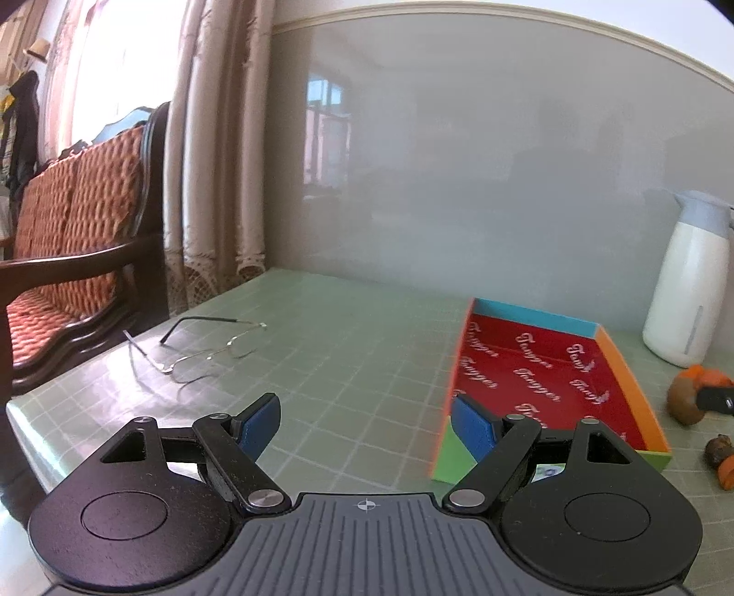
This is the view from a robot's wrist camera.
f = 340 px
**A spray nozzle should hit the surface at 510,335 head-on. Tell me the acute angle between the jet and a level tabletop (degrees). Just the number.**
8

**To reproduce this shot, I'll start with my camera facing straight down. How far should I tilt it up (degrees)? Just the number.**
70

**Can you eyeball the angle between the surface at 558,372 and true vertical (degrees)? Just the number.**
89

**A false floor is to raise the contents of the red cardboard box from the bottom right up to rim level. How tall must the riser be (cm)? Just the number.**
5

